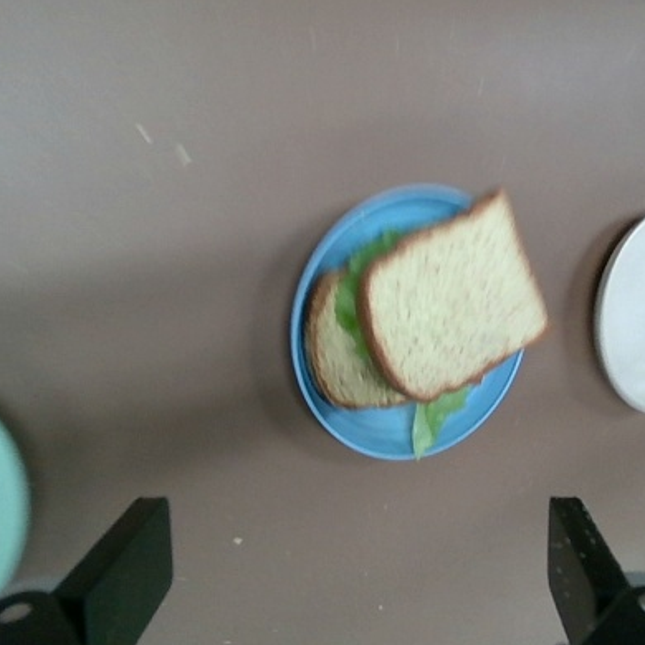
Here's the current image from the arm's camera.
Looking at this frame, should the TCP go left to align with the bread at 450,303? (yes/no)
No

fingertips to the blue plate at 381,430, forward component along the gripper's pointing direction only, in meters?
0.306

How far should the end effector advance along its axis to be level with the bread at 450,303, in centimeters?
24.7

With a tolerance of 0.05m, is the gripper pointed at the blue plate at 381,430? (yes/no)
No

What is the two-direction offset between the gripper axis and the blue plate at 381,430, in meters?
left 0.006, then down 0.086

